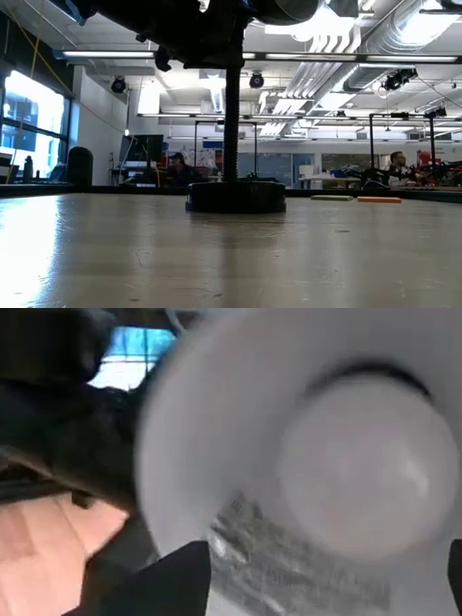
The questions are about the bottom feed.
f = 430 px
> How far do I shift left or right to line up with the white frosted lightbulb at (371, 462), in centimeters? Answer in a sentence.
To be in line with the white frosted lightbulb at (371, 462), the fingertips should slide 1.9 cm to the right.
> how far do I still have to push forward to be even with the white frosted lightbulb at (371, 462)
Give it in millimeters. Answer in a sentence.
Measured along the approach axis, the fingertips are short of the white frosted lightbulb at (371, 462) by 61 mm.
